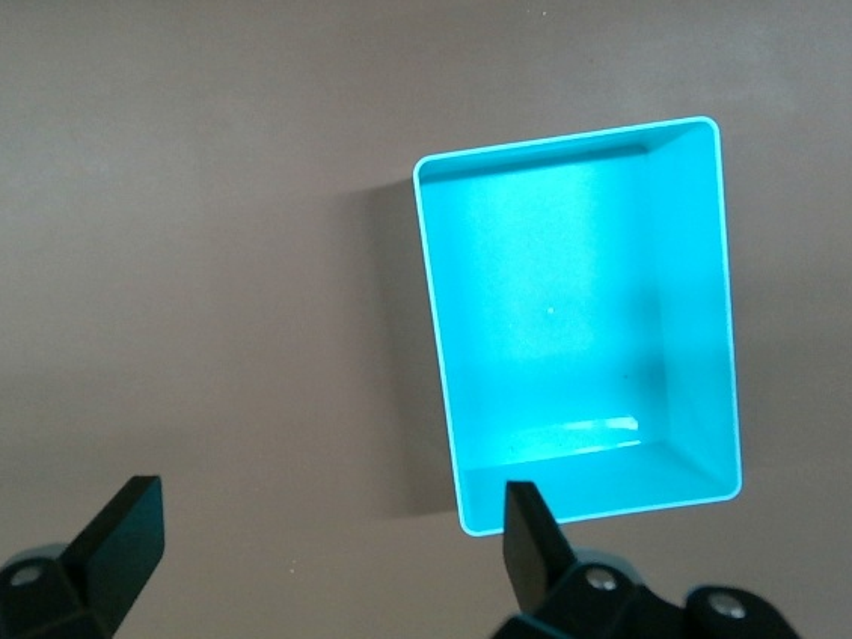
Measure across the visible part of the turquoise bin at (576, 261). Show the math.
True size ≈ 26.0 cm
Opposite edges: (437, 346), (730, 306)
Apparent size = √((730 − 437)² + (346 − 306)²) = 296 px
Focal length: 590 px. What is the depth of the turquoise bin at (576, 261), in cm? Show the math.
Distance = focal length × true size ÷ apparent size = 590 × 26.0 ÷ 296 = 51.8 cm
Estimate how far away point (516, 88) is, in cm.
55.5
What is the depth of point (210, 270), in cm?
57.2
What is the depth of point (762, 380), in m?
0.59
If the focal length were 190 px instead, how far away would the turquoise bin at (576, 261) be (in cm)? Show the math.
Distance = focal length × true size ÷ apparent size = 190 × 26.0 ÷ 296 = 16.7 cm
